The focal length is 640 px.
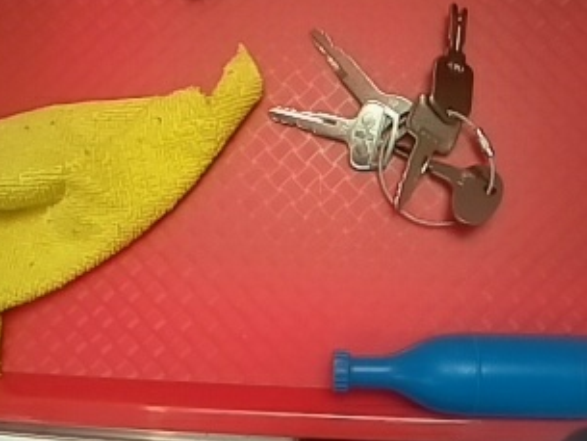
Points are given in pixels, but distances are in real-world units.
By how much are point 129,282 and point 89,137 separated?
6.4 centimetres

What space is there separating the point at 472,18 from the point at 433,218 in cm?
9.2

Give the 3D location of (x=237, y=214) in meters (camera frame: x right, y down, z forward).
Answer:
(-0.024, -0.003, 0.275)

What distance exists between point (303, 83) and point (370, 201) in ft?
0.196

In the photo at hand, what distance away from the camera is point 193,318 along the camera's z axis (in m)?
0.269

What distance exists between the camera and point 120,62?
0.286 metres

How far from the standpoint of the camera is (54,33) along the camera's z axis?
0.288 metres

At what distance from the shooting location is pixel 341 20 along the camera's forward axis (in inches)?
11.27

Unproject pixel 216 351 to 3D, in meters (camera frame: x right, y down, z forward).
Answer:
(-0.033, 0.055, 0.267)

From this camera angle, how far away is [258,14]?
288 millimetres

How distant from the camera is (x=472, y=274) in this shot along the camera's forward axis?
0.269 metres

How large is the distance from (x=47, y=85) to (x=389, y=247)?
16.8 cm

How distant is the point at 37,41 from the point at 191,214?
108 millimetres

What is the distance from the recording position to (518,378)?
0.785ft

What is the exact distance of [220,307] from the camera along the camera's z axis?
269 mm

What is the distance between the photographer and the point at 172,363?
10.49 inches

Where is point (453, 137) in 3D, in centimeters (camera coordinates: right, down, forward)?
(6.8, -3.5, 27.3)

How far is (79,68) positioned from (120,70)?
0.061 feet
